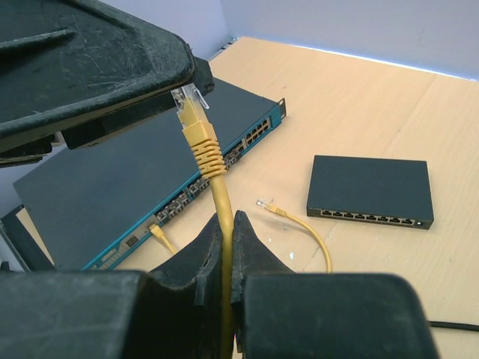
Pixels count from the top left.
Suppose the small black switch seen at x=370, y=188 is pushed on its right side, camera view. Does it slide toward the teal-fronted rack switch seen at x=128, y=180? Format: JSON -> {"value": "yes"}
If the photo were rotated a quarter turn counterclockwise, would the teal-fronted rack switch seen at x=128, y=180 end up nearer the top or bottom? Format: JSON -> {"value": "bottom"}
